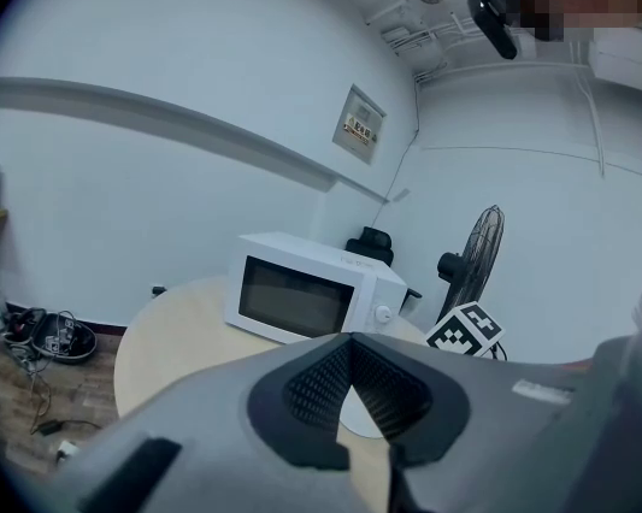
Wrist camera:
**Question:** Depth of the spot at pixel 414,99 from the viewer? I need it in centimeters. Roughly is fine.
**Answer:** 145 centimeters

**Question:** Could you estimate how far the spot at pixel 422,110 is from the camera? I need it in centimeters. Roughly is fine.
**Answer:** 150 centimeters

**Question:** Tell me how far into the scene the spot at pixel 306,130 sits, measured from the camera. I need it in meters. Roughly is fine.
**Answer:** 1.08 meters

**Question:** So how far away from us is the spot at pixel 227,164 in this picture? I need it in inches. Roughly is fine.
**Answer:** 41 inches

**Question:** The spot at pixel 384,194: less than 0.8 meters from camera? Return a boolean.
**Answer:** False

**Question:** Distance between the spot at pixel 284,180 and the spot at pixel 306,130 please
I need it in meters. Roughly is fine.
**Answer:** 0.38 meters

